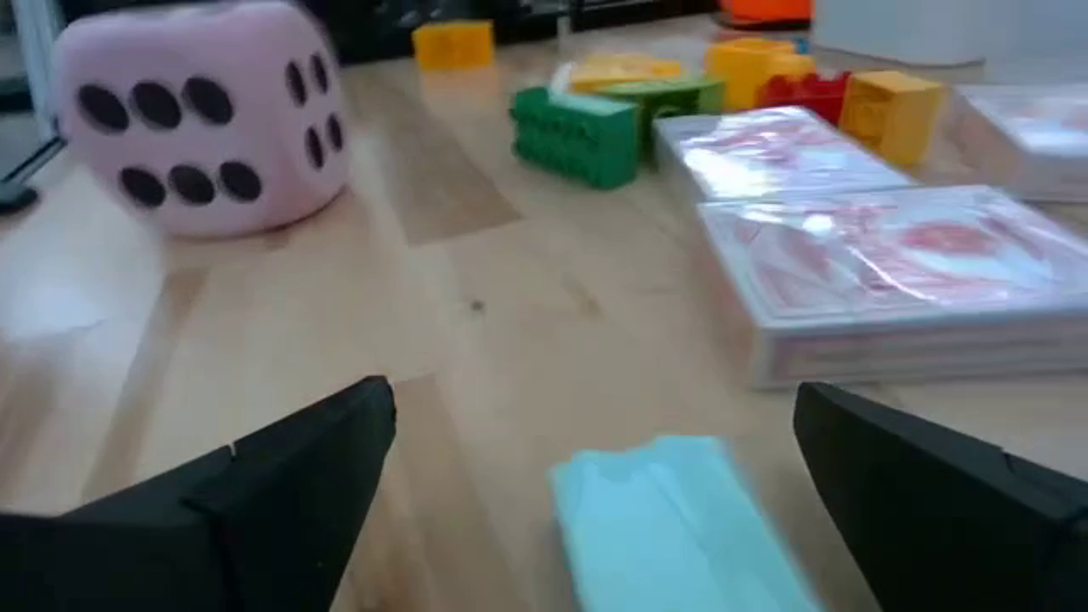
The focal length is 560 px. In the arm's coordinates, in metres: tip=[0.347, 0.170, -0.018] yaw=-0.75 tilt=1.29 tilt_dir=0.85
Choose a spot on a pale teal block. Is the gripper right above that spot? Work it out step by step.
Pale teal block: at (667, 519)
Spot straight below the gripper: (601, 485)
Offset right in the picture ≈ 0.011 m
Offset up in the picture ≈ -0.022 m
Picture right, in the arm's axes = (cos(yaw), sin(yaw)) = (cos(-0.75), sin(-0.75)) = (0.732, -0.682)
Picture up, in the arm's axes = (-sin(yaw), cos(yaw)) = (0.682, 0.732)
Move = offset right · picture right + offset up · picture up = 0.011 · (0.732, -0.682) + (-0.022) · (0.682, 0.732) = (-0.007, -0.024) m
New position = tip + move = (0.347, 0.170) + (-0.007, -0.024) = (0.340, 0.146) m
Length of the move = √((-0.007)² + (-0.024)²) = 0.025 m
Lined up (within 0.02 m)? 0.025 ≥ 0.02, so no
